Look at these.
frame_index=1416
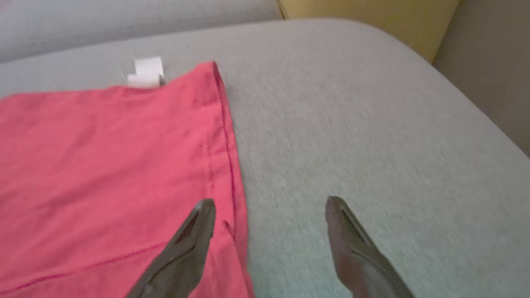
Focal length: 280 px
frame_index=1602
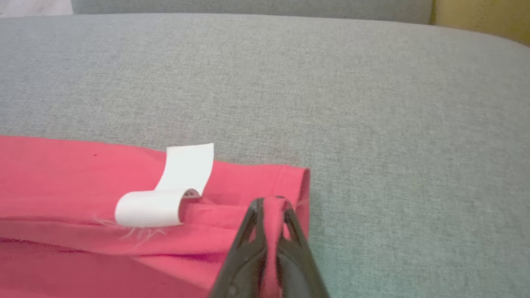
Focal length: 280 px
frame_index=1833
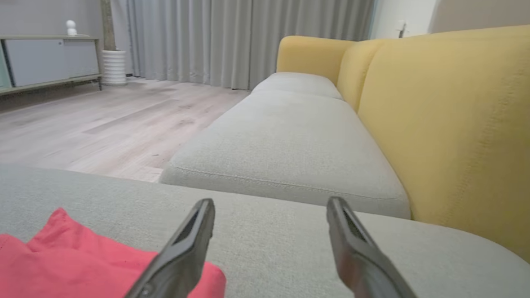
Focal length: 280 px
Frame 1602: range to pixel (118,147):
188 mm
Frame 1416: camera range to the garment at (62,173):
186 mm
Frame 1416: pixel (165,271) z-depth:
71 mm
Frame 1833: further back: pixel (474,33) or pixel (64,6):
pixel (64,6)
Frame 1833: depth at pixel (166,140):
1695 mm
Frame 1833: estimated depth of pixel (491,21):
1015 mm
